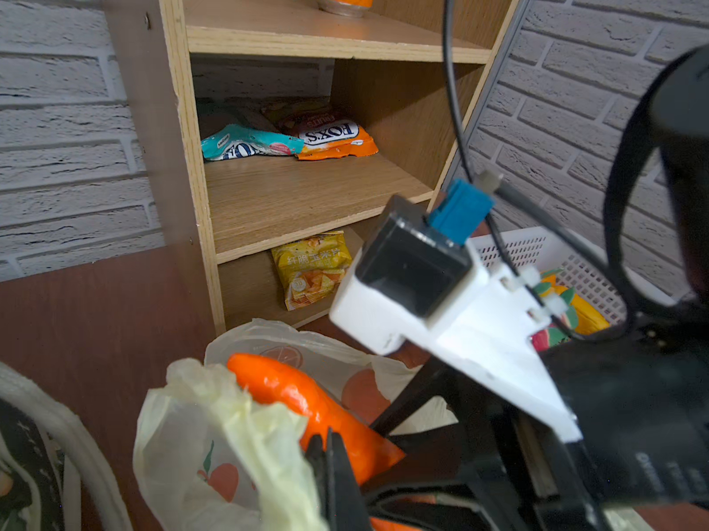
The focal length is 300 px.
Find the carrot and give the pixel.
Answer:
(300, 395)

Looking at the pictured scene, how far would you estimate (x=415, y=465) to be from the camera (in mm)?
131

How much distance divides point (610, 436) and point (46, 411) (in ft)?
0.919

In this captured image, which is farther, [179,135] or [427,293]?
[179,135]

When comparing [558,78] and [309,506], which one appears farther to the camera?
[558,78]

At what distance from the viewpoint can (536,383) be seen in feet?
0.352

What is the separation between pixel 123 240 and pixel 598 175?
86.8cm

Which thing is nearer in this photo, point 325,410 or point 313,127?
point 325,410

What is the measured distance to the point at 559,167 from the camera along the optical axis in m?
0.676

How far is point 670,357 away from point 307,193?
317 millimetres

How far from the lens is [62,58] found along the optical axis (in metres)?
0.314

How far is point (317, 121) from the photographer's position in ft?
1.487

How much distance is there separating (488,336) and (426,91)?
1.216 feet

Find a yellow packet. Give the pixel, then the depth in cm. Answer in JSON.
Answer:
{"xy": [311, 269], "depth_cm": 45.5}

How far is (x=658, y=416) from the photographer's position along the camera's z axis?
0.351 ft

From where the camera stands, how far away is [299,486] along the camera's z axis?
6.9 centimetres

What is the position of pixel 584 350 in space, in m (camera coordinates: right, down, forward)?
(0.092, 0.032, 0.130)

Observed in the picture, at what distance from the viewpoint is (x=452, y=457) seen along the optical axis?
118mm

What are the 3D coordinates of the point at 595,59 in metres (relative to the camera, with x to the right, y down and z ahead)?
(0.427, -0.346, 0.596)
